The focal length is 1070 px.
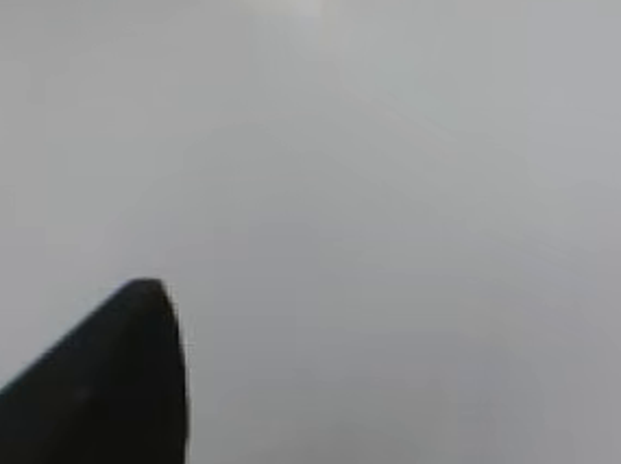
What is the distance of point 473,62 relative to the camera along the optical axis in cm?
42.8

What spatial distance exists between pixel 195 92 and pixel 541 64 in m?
0.140

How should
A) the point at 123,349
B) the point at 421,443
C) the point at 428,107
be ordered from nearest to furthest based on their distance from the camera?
the point at 123,349 < the point at 421,443 < the point at 428,107

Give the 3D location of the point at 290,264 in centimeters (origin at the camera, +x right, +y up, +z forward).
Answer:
(-0.7, -1.2, 39.2)

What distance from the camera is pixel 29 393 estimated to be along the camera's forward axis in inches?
3.83

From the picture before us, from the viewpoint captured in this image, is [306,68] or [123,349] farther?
[306,68]

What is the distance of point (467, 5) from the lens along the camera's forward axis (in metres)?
0.443

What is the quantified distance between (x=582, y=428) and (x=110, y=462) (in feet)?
0.888

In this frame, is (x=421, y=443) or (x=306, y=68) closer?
(x=421, y=443)

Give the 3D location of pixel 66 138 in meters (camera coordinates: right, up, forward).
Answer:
(-0.094, 0.037, 0.435)

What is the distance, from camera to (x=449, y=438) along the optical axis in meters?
0.351

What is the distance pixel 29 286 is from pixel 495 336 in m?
0.166

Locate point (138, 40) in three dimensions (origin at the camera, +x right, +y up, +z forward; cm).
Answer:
(-7.1, 8.0, 45.6)

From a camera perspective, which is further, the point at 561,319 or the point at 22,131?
the point at 22,131

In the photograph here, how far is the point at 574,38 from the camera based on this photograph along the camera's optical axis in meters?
0.427

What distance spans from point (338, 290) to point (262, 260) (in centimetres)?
3.1

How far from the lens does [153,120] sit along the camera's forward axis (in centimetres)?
43.4

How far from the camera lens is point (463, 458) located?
1.139 ft

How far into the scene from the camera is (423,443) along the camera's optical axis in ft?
1.154

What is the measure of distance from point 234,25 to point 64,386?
0.371 m

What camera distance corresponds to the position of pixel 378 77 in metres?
0.430

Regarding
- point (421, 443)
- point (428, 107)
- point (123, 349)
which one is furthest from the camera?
point (428, 107)
